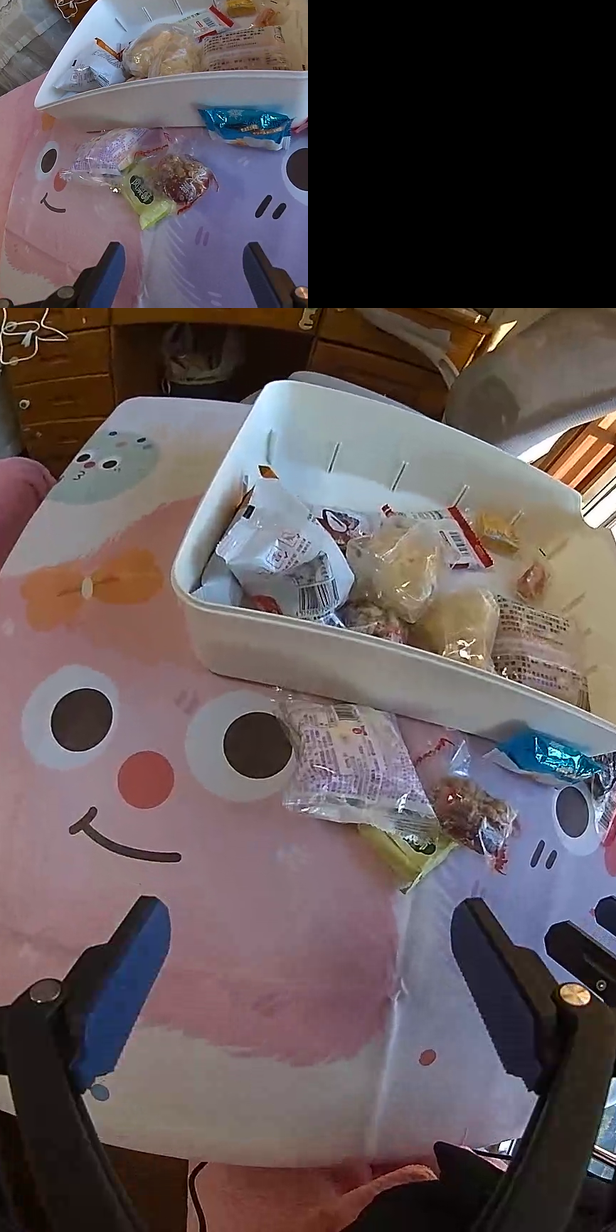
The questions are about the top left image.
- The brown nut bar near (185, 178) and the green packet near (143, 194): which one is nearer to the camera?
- the brown nut bar
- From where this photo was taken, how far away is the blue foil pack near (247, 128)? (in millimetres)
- about 171 millimetres
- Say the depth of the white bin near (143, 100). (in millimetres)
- about 207 millimetres
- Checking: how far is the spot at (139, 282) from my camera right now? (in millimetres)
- about 206 millimetres
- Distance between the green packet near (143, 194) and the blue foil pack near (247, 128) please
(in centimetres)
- about 11.3 centimetres
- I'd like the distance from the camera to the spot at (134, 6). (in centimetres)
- about 35.5 centimetres
